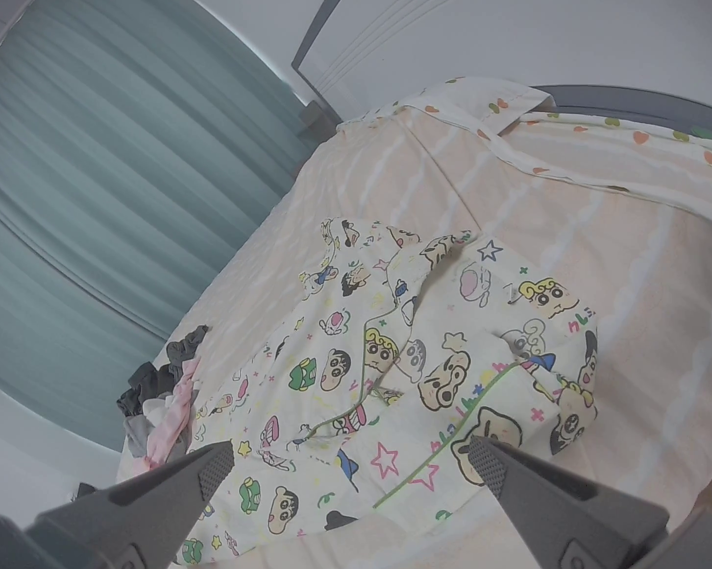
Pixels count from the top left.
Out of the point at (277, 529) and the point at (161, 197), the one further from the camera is the point at (161, 197).
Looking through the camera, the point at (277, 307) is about 49.5 cm away.
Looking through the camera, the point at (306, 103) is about 129.3 cm away.
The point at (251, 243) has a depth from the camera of 109.9 cm.
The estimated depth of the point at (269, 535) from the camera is 17.3 cm.
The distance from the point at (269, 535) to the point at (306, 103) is 172.7 cm.
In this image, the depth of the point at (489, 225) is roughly 26.7 cm.
